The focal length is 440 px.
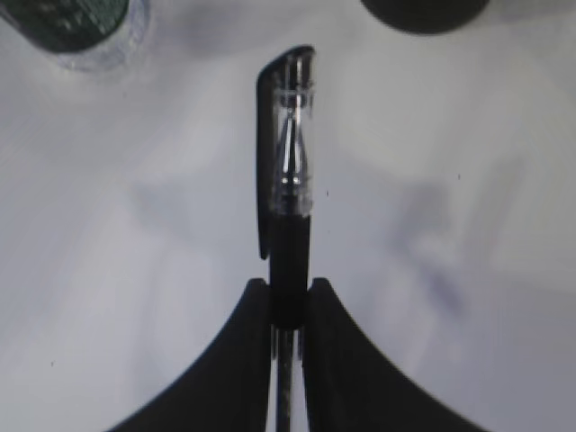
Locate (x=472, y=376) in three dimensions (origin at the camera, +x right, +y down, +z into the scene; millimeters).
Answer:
(85, 83, 208)

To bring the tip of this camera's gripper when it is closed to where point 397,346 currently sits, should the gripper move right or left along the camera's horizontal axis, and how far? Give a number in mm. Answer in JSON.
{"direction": "right", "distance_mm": 53}

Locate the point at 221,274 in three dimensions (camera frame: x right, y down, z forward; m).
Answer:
(-0.034, 0.039, 0.223)

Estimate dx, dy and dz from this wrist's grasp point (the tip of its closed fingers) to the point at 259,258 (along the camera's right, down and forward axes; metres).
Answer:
(-0.014, 0.005, 0.102)

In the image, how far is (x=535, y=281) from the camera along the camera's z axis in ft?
0.702

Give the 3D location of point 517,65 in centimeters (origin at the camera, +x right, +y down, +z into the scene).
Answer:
(11.9, -7.0, 23.4)

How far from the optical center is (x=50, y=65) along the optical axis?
0.251 meters

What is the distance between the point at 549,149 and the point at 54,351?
0.880 ft

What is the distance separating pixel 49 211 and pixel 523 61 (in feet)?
0.860

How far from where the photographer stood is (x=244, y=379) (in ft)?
0.239

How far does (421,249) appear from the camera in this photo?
22.0cm

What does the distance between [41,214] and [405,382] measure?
0.731 ft

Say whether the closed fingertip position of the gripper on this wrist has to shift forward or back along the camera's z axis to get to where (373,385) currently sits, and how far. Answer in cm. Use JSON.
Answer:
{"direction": "back", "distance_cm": 5.0}

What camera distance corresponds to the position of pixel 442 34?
0.784ft

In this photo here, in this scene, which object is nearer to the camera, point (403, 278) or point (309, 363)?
point (309, 363)

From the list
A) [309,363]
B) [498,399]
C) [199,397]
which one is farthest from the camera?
[498,399]

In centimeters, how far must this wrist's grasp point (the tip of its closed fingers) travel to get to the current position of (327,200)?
11.1

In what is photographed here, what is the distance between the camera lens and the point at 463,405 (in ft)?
0.675

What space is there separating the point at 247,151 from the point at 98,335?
11.9cm

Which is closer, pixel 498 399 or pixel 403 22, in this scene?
pixel 498 399

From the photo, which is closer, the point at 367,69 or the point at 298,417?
the point at 298,417

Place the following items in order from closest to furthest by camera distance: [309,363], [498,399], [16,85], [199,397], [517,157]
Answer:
1. [199,397]
2. [309,363]
3. [498,399]
4. [517,157]
5. [16,85]

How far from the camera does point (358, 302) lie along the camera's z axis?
0.712ft

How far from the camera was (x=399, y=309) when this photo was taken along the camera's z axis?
0.215 m

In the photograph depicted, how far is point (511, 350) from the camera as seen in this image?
0.686ft

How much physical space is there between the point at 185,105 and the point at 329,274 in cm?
11.8

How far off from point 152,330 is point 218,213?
6.6cm
